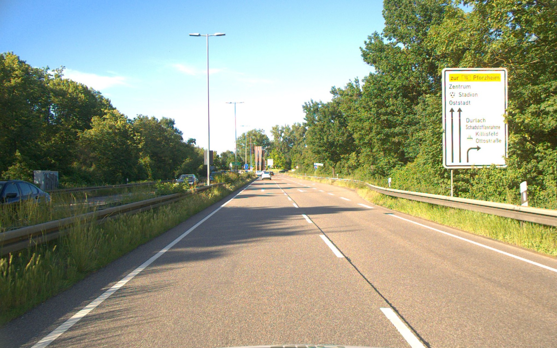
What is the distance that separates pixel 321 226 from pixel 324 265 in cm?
533

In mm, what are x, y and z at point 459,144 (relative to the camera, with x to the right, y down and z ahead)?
(5958, -869, 15786)

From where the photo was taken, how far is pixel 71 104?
6737 cm

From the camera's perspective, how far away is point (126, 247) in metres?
9.09

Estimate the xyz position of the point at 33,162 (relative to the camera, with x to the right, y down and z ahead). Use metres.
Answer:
(-18.44, -0.61, 34.67)

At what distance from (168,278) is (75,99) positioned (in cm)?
6626

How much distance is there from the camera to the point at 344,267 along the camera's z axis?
7.61 meters

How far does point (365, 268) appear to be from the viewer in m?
7.51

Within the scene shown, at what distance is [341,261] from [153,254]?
3.45 m

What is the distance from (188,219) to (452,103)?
954 cm

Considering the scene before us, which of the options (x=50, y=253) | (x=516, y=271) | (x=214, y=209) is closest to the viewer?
(x=50, y=253)

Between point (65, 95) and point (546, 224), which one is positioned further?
point (65, 95)

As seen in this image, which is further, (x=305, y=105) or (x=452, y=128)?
(x=305, y=105)

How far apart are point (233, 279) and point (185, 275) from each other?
2.55ft

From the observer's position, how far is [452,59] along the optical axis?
64.7 feet

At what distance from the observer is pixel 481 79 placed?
584 inches

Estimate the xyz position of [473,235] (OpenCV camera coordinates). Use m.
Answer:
(4.64, 1.48, 11.41)

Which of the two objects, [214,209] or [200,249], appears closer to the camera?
[200,249]

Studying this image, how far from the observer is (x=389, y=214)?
55.8 feet

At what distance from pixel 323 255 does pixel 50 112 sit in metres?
66.5

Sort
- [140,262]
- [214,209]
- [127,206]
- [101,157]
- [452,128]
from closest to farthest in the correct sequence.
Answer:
1. [140,262]
2. [127,206]
3. [452,128]
4. [214,209]
5. [101,157]

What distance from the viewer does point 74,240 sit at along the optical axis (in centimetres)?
721

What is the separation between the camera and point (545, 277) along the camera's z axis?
22.6ft
